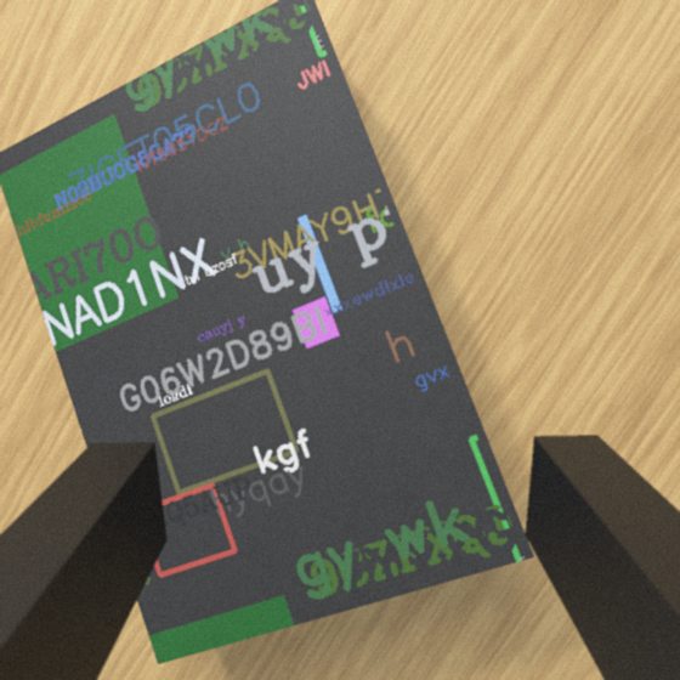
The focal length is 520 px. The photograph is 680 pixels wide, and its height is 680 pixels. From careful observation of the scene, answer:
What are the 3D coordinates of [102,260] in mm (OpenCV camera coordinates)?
(-79, -26, 172)

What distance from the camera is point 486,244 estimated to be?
17.7 centimetres

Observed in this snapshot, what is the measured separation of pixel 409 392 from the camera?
15.1 centimetres

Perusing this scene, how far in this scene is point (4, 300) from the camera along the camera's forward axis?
0.22 meters

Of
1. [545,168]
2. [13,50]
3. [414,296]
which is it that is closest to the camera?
[414,296]

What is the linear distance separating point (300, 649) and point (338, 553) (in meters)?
0.06

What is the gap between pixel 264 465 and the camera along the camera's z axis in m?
0.16

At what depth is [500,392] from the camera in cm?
17.5

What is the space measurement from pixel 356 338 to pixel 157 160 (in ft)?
0.29

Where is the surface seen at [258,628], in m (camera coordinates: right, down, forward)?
(-0.025, 0.089, 0.160)

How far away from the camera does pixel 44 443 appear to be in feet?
0.69

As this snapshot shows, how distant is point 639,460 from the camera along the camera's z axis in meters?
0.17

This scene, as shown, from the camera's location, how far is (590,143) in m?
0.17

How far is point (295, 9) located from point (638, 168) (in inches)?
4.69

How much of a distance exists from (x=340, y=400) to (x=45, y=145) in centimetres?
13.3

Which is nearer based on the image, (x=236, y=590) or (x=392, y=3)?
(x=236, y=590)

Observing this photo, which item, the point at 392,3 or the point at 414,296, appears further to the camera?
the point at 392,3
